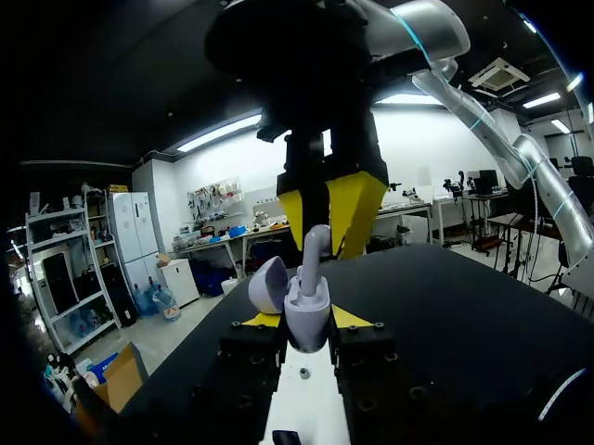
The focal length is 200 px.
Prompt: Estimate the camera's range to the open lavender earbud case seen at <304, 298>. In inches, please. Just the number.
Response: 4

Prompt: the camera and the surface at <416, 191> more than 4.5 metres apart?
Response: no

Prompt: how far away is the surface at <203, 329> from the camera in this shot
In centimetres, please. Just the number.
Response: 34

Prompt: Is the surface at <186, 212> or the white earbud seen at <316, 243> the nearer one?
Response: white earbud seen at <316, 243>

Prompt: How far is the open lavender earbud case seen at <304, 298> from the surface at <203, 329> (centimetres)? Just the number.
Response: 38

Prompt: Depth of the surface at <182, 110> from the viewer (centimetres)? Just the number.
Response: 243

